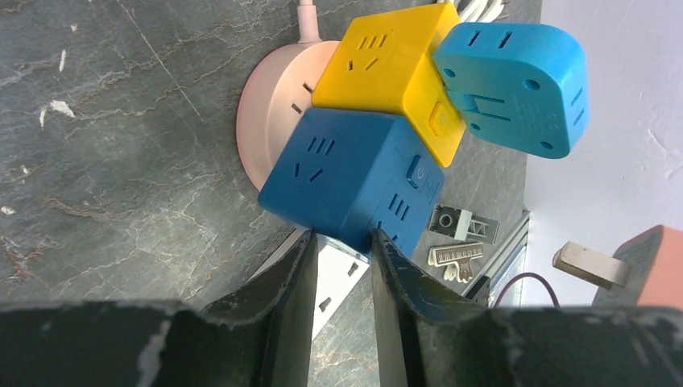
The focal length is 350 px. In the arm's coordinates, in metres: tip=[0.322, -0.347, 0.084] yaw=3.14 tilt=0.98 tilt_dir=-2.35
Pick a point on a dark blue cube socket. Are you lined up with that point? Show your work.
Dark blue cube socket: at (354, 173)
Where the gripper would land, going straight down: (342, 238)
Offset right in the image ~ 0.006 m
Offset up in the image ~ 0.027 m
Image right, in the arm's axes = (cos(yaw), sin(yaw)) = (cos(3.14), sin(3.14)) = (-1.000, 0.002)
Image up, in the arm's axes = (-sin(yaw), cos(yaw)) = (-0.002, -1.000)
Move = offset right * image right + offset up * image up = 0.006 * (-1.000, 0.002) + 0.027 * (-0.002, -1.000) = (-0.006, -0.027) m
New position = tip + move = (0.322, -0.347) + (-0.006, -0.027) = (0.316, -0.374) m
Distance to move = sqrt((-0.006)**2 + (-0.027)**2) = 0.028 m
Lined up (within 0.02 m)? 0.028 >= 0.02, so no
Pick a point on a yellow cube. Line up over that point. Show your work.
Yellow cube: at (391, 72)
Where the gripper would land, going straight down: (342, 238)
Offset right in the image ~ 0.033 m
Offset up in the image ~ 0.069 m
Image right, in the arm's axes = (cos(yaw), sin(yaw)) = (cos(3.14), sin(3.14)) = (-1.000, 0.002)
Image up, in the arm's axes = (-sin(yaw), cos(yaw)) = (-0.002, -1.000)
Move = offset right * image right + offset up * image up = 0.033 * (-1.000, 0.002) + 0.069 * (-0.002, -1.000) = (-0.033, -0.069) m
New position = tip + move = (0.322, -0.347) + (-0.033, -0.069) = (0.289, -0.416) m
Distance to move = sqrt((-0.033)**2 + (-0.069)**2) = 0.076 m
Already lined up (within 0.02 m)? 0.076 >= 0.02, so no
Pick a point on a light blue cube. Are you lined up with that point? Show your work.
Light blue cube: at (515, 84)
Where the gripper would land, going straight down: (342, 238)
Offset right in the image ~ 0.044 m
Offset up in the image ~ 0.062 m
Image right, in the arm's axes = (cos(yaw), sin(yaw)) = (cos(3.14), sin(3.14)) = (-1.000, 0.002)
Image up, in the arm's axes = (-sin(yaw), cos(yaw)) = (-0.002, -1.000)
Move = offset right * image right + offset up * image up = 0.044 * (-1.000, 0.002) + 0.062 * (-0.002, -1.000) = (-0.044, -0.062) m
New position = tip + move = (0.322, -0.347) + (-0.044, -0.062) = (0.278, -0.409) m
Distance to move = sqrt((-0.044)**2 + (-0.062)**2) = 0.076 m
Lined up (within 0.02 m)? 0.076 >= 0.02, so no
